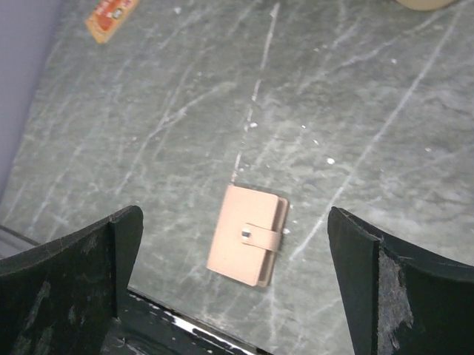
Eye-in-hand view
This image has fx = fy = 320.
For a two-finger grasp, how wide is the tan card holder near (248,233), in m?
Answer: 0.080 m
